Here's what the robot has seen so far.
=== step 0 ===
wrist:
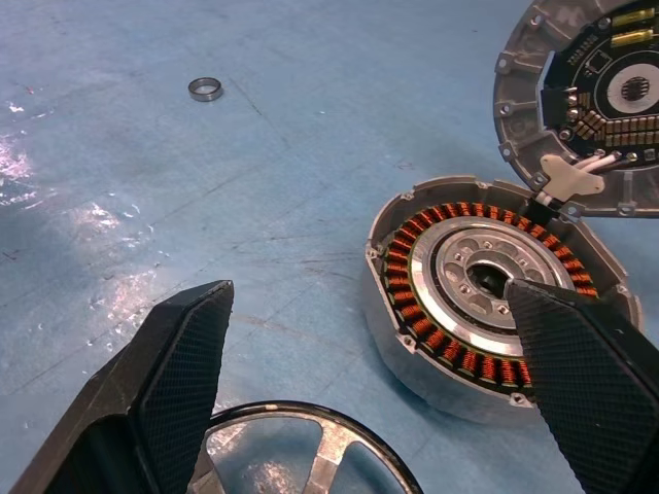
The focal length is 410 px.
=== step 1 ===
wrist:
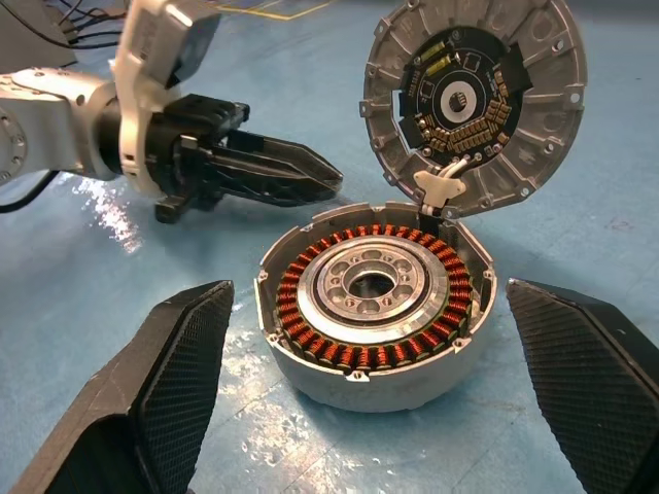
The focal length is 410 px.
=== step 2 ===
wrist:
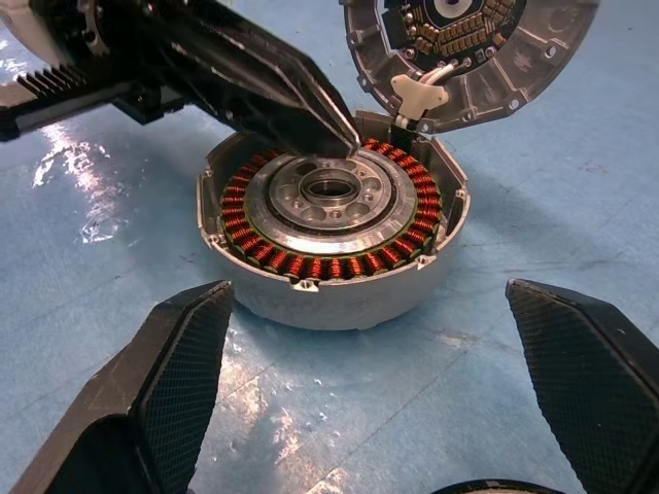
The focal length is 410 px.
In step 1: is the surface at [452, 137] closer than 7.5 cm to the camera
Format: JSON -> {"answer": false}
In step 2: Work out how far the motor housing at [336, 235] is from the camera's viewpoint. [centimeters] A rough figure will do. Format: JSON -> {"answer_cm": 13}
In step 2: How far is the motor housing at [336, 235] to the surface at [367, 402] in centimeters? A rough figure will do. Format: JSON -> {"answer_cm": 5}
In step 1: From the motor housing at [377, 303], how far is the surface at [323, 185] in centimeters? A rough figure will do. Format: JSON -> {"answer_cm": 10}
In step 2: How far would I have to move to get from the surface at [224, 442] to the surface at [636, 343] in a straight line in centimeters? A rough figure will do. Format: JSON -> {"answer_cm": 11}
